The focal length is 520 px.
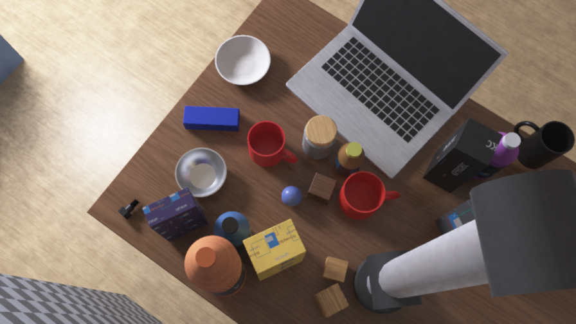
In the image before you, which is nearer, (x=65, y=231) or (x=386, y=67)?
(x=386, y=67)

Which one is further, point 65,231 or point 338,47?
point 65,231

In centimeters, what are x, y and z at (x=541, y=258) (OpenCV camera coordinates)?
(19.9, 7.6, 40.8)

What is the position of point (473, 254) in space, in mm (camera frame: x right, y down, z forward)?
(179, 89, 502)

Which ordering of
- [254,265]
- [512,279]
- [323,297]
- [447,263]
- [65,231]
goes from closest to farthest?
[512,279]
[447,263]
[254,265]
[323,297]
[65,231]

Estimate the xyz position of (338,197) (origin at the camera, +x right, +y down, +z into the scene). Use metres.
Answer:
(0.109, 0.075, 1.118)

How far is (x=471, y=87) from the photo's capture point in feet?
3.604

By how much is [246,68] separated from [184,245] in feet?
1.394

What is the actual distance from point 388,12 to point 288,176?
0.420m

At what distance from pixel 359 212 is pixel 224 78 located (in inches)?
16.66

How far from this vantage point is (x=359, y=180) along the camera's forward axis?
112.0cm

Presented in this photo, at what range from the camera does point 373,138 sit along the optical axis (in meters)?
1.146

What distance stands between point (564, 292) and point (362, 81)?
0.613 m

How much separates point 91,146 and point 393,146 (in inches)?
47.91

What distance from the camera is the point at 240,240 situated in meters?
0.976

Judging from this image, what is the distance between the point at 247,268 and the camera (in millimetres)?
1069

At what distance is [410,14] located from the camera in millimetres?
1100

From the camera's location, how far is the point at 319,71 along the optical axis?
119.0 centimetres

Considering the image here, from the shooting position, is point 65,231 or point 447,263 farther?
point 65,231

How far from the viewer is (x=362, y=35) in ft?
3.984

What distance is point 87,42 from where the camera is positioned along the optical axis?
202.5cm

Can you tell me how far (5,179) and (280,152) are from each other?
126.5 cm

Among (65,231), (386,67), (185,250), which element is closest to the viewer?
(185,250)
